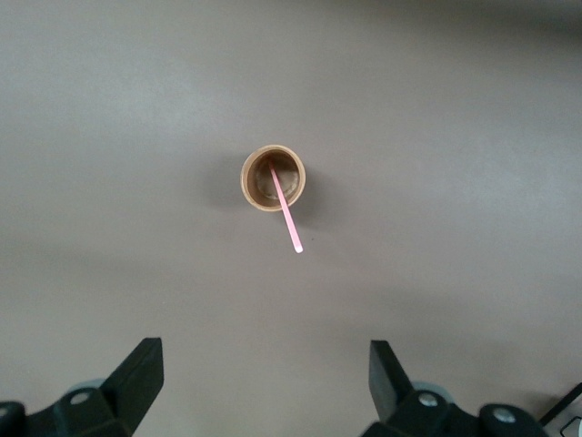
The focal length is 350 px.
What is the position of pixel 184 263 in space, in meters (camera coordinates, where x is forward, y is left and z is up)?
(0.579, 0.180, -0.072)

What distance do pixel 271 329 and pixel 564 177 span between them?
53.8 centimetres

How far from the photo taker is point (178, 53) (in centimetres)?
54.0

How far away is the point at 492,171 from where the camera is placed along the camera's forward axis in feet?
1.839

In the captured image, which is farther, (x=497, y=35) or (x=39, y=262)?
(x=39, y=262)

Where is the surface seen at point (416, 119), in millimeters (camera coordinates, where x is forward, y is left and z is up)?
(551, -194, 158)

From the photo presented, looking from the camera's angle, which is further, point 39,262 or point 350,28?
point 39,262

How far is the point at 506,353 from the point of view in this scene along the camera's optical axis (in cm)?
59.6

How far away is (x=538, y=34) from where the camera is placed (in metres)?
0.536

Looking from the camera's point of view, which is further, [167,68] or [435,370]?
[435,370]

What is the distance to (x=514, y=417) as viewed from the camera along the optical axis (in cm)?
9.3

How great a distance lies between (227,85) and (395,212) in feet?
1.091

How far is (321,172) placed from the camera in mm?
562

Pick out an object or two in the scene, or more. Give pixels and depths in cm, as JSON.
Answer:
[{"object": "chopstick", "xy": [286, 209], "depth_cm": 42.9}]

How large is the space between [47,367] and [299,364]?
17.10 inches

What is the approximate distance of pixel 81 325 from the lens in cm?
59.2

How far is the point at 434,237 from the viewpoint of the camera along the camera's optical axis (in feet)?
1.881

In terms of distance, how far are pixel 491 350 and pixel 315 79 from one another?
537 millimetres
